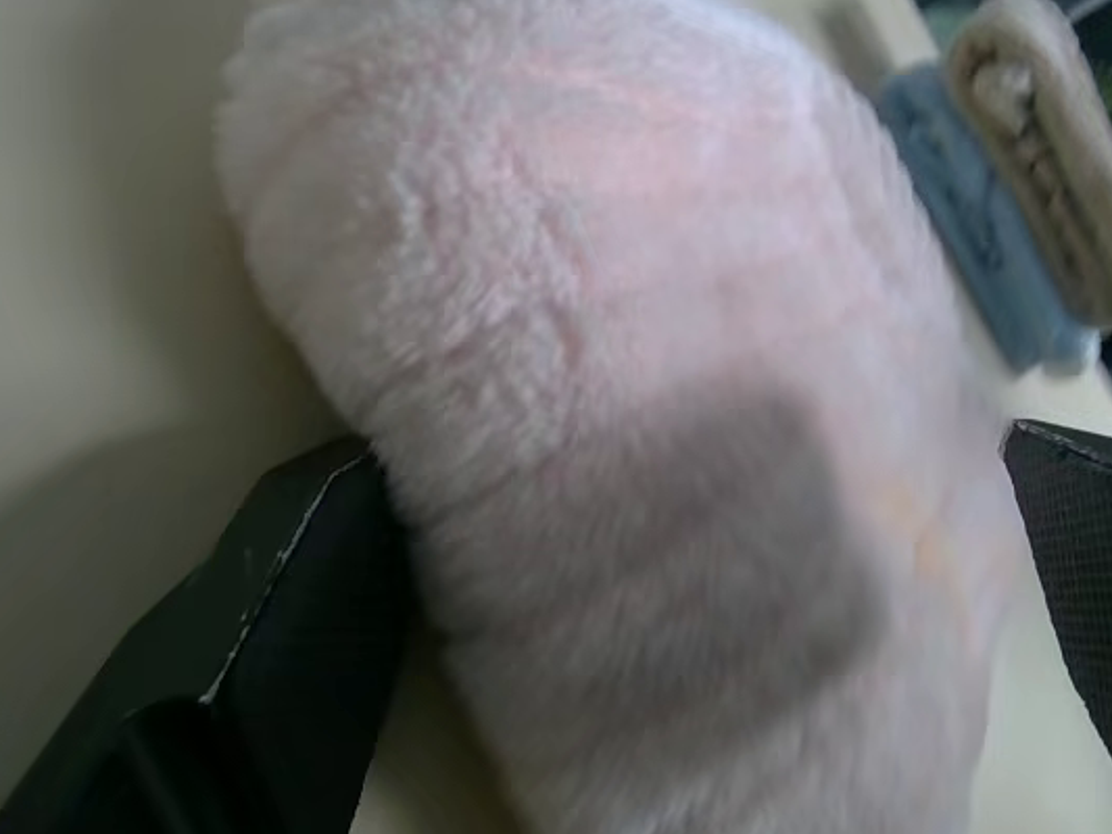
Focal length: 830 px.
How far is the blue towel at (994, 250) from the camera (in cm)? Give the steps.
True size: about 16.2 cm
Edge pixels: (891, 79), (1066, 370)
Apparent size = sqrt((1066 - 891)^2 + (370 - 79)^2) = 340 px
Depth = focal length * true size / apparent size = 830 * 16.2 / 340 = 39.5 cm
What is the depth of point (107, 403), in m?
0.075
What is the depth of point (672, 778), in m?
0.077
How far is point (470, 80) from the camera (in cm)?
8.1
